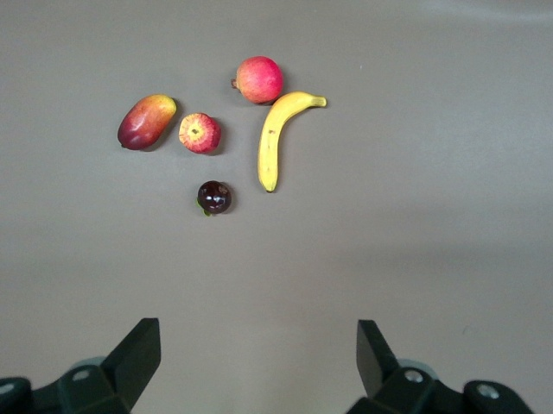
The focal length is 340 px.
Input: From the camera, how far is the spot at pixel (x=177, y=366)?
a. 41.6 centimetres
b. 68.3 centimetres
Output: b
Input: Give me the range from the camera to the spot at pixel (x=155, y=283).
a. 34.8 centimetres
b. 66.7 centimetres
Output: b
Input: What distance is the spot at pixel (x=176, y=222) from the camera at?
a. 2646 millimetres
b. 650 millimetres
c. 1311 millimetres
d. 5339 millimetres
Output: b
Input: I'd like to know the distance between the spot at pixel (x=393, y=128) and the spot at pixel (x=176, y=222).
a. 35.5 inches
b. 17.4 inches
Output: b
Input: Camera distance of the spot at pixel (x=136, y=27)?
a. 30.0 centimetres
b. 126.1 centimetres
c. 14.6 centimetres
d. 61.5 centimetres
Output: d
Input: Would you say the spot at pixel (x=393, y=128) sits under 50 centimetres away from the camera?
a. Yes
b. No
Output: b
